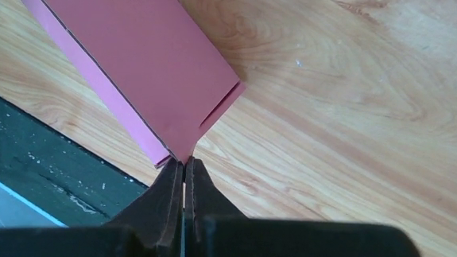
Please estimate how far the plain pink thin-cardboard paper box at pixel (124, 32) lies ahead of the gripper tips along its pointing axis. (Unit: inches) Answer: 1.6 in
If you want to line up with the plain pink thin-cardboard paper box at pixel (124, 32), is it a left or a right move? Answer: Left
